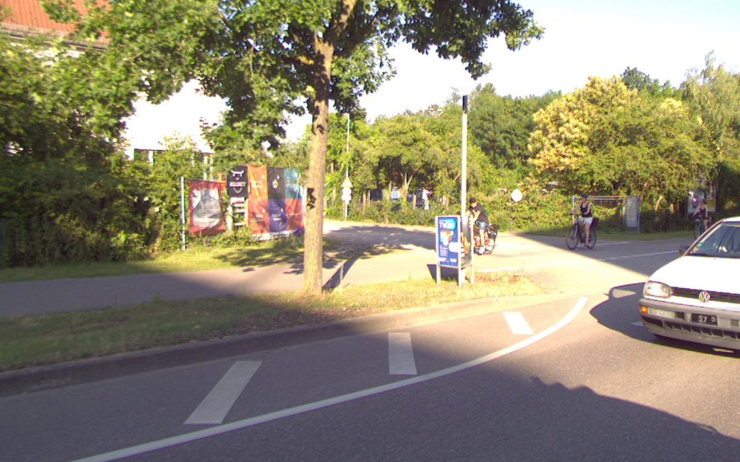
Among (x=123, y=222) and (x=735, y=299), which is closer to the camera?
(x=735, y=299)

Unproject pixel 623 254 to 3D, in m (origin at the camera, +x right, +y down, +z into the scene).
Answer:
(7.33, 0.66, 17.03)

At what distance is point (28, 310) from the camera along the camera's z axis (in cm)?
788

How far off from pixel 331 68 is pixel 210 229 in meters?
10.1

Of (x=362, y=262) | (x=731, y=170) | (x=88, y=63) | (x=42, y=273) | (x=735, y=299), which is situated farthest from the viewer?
(x=731, y=170)

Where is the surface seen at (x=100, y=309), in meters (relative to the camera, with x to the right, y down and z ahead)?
(-3.42, 0.96, 7.89)

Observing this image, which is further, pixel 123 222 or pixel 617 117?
pixel 617 117

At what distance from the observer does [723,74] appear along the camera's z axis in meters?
53.2

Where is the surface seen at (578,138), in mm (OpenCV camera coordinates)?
(11780, -5054, 33209)

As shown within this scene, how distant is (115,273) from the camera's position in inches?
444

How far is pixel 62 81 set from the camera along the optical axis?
662 cm

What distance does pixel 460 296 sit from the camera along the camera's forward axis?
28.3 feet

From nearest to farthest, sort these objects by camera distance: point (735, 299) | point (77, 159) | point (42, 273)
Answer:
point (735, 299) → point (42, 273) → point (77, 159)

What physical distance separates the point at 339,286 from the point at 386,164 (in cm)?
3002

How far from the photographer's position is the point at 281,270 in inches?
488

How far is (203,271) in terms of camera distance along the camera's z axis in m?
11.8

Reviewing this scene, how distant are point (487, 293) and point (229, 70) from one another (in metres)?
4.83

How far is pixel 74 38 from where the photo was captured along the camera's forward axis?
22.1ft

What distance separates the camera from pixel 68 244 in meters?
13.7

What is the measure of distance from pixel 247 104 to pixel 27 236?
7.39 metres

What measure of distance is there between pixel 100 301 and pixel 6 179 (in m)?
5.82

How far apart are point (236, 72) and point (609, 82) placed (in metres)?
31.8

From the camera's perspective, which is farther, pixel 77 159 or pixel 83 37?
pixel 77 159
